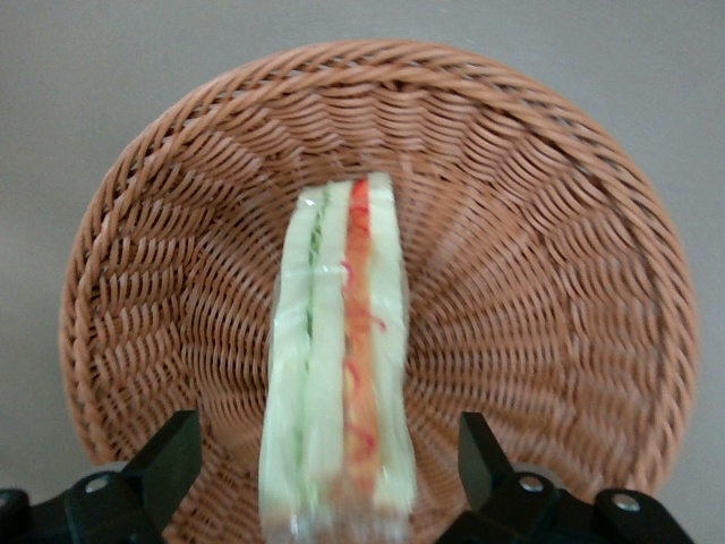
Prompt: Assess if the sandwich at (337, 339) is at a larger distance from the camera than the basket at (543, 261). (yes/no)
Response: No

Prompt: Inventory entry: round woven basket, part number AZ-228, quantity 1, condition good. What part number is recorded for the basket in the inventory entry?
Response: AZ-228

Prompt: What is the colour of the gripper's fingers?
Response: Black

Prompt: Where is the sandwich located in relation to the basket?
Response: The sandwich is in the basket.

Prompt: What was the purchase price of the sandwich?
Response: The price of the sandwich cannot be determined from the photo.

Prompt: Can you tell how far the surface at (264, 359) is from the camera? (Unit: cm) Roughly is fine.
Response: 25

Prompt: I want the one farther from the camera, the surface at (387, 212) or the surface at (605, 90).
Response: surface at (605, 90)

